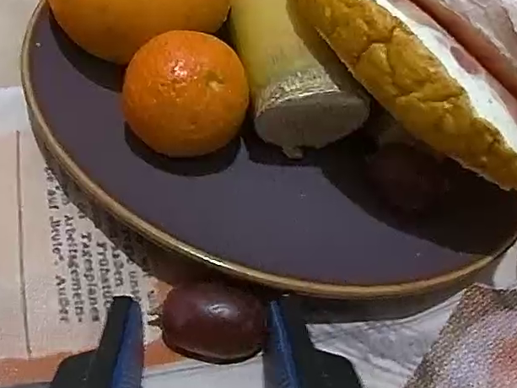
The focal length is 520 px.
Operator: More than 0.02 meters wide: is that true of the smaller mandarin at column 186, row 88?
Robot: Yes
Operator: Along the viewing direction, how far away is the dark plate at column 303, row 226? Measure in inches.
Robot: ~5.7 inches
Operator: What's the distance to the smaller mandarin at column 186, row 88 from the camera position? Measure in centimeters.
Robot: ~13.7 centimeters
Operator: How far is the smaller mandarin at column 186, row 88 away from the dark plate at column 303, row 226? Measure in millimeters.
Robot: ~50 millimeters
